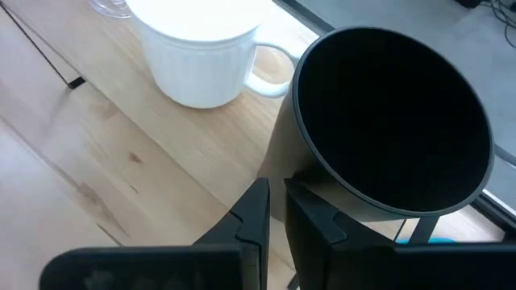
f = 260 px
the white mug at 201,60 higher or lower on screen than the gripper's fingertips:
higher
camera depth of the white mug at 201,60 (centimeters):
15.3
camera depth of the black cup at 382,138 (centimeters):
14.6
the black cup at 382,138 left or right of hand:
right
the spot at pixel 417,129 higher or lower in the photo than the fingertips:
higher
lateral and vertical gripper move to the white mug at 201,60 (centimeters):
left 4.3, then up 4.8
